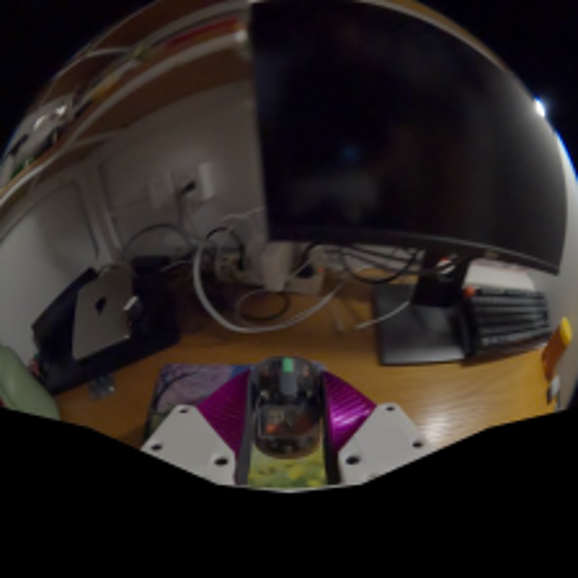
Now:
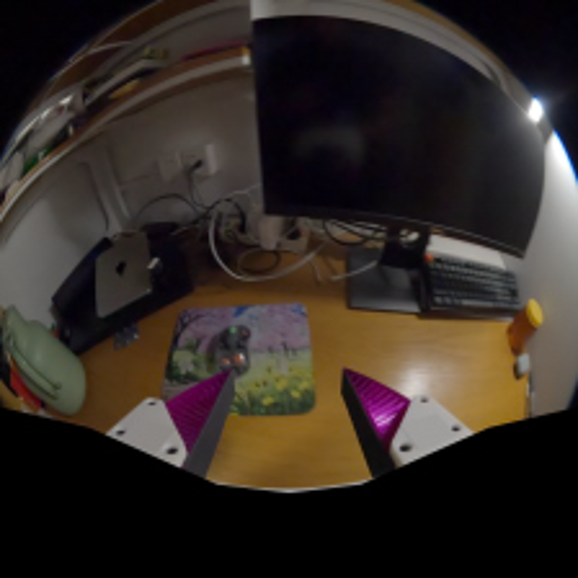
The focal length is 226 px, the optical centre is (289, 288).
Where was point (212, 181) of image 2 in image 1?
[208, 208]
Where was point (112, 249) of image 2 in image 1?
[95, 281]
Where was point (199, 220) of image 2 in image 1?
[192, 254]
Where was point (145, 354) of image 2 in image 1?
[121, 413]
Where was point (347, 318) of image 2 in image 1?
[379, 378]
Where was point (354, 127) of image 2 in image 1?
[391, 112]
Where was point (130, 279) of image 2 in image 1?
[109, 320]
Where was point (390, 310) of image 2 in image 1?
[431, 362]
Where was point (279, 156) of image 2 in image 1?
[289, 150]
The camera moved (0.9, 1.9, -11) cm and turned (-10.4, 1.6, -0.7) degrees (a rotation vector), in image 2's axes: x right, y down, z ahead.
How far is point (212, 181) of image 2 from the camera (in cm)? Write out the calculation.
In image 1: (208, 208)
Lens distortion: too large to triangulate
Estimated depth ≈ 56.4 cm
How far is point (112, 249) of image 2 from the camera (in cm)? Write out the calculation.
In image 1: (95, 281)
Lens distortion: too large to triangulate
Estimated depth ≈ 49.5 cm
